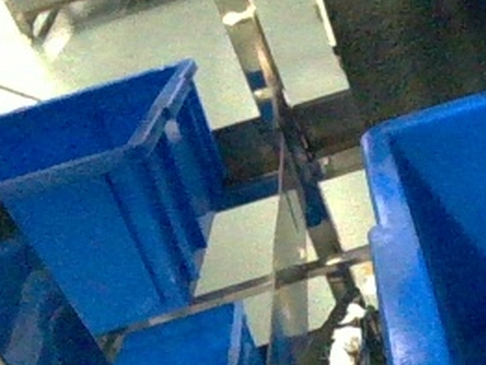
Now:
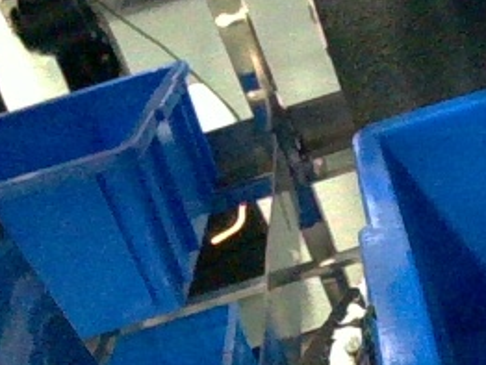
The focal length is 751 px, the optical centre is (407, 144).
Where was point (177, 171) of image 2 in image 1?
[184, 169]
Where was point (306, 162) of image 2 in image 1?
[313, 160]
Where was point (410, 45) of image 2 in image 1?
[419, 44]
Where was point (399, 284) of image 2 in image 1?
[409, 283]
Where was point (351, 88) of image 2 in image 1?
[360, 86]
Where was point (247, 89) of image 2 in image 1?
[254, 88]
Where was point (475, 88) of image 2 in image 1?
[484, 87]
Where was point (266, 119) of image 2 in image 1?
[272, 117]
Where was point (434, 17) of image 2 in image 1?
[443, 16]
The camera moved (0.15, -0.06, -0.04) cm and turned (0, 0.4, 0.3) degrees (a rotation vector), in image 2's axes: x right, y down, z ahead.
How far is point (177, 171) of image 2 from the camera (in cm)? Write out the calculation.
In image 1: (184, 169)
Lens distortion: small
Corrected for the turn = (184, 169) rotated by (0, -0.4, -0.3) degrees = (178, 170)
Shift in x = 178 - 177 = 1 px, too small to triangulate
Depth by eye ≈ 77.8 cm
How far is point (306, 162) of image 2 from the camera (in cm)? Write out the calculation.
In image 1: (313, 160)
Lens distortion: small
Corrected for the turn = (313, 160) rotated by (0, -0.4, -0.3) degrees = (308, 161)
Shift in x = 308 - 306 = 2 px, too small to triangulate
Depth by eye ≈ 100.4 cm
